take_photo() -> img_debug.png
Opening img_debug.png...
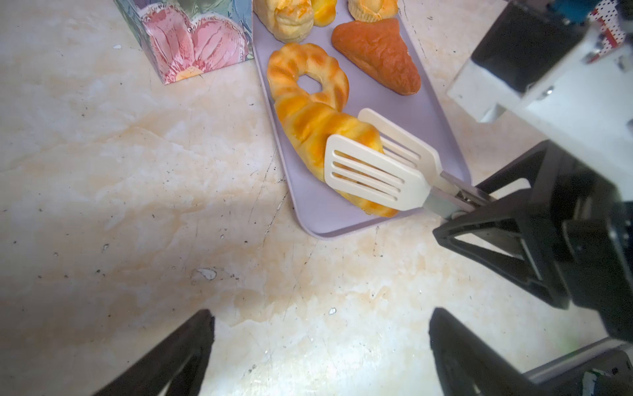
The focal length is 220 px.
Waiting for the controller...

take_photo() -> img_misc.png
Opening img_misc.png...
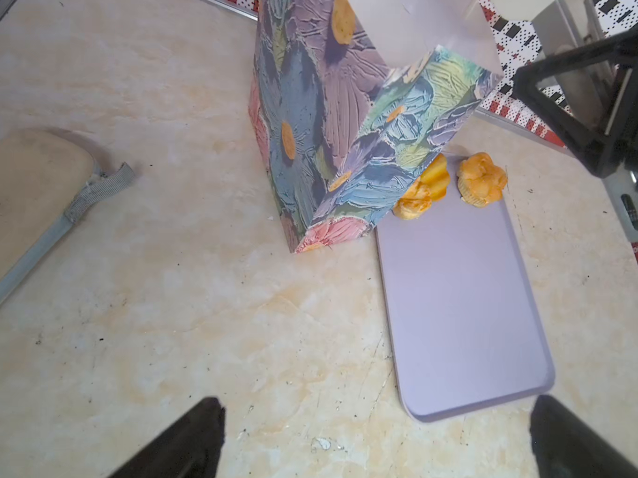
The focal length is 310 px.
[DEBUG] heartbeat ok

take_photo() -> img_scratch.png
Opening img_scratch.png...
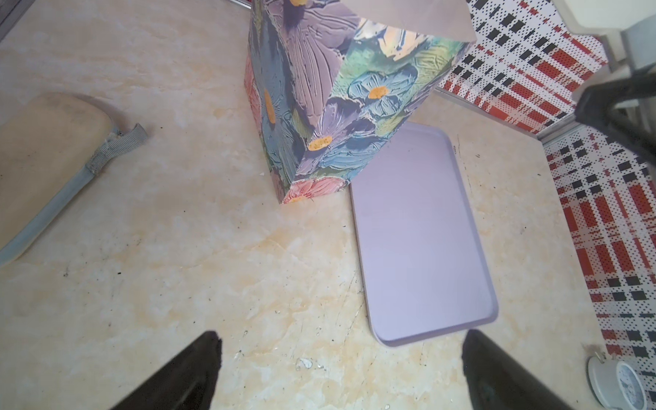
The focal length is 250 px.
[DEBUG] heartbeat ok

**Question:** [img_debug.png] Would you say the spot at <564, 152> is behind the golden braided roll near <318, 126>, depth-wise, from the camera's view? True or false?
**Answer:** false

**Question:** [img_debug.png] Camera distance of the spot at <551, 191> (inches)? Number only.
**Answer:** 4.3

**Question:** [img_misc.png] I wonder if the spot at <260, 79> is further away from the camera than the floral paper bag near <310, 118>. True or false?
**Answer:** true

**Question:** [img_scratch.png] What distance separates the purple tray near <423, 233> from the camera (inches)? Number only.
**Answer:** 17.4

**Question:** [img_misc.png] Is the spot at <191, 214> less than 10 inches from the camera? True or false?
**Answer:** false

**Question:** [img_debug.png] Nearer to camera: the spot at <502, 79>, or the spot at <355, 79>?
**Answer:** spot at <502, 79>

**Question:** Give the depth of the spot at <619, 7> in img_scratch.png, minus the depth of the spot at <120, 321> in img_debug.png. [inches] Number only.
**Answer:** -2.6

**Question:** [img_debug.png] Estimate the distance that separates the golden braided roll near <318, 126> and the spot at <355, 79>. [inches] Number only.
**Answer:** 6.7

